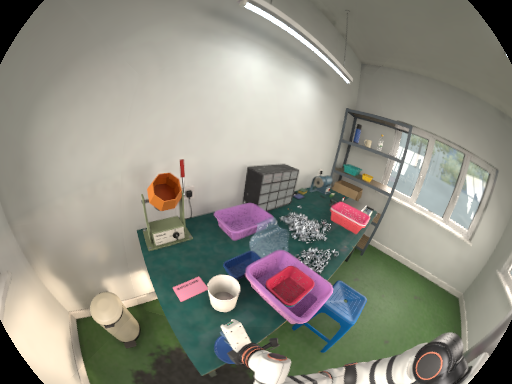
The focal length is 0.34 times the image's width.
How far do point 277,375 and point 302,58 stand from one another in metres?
1.747

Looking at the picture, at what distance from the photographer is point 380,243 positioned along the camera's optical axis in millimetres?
2108

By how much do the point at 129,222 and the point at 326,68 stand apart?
2.083 meters

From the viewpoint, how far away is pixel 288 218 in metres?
1.149

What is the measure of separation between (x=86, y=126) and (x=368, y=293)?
2.598 metres

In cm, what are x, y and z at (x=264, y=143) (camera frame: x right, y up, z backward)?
(6.2, 35.4, -122.5)

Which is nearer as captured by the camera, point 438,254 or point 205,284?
point 205,284

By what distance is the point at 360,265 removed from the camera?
70.78 inches

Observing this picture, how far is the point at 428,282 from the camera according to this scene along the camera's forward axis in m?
1.364

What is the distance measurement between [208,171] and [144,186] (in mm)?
394

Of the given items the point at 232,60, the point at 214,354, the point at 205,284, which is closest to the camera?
the point at 214,354

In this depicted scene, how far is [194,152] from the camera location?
90.5 cm

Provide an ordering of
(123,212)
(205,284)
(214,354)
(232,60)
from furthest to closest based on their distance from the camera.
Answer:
1. (232,60)
2. (123,212)
3. (205,284)
4. (214,354)

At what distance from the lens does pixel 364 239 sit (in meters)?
2.181

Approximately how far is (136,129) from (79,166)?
345mm

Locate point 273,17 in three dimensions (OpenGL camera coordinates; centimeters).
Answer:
(8.4, 83.8, -52.1)

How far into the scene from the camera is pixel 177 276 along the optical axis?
611 millimetres

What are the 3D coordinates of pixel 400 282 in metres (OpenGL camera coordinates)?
(1.890, -1.184, -1.468)

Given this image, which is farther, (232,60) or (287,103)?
(287,103)

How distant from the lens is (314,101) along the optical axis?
140.7 cm

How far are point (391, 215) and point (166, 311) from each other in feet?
9.006

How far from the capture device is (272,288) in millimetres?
605
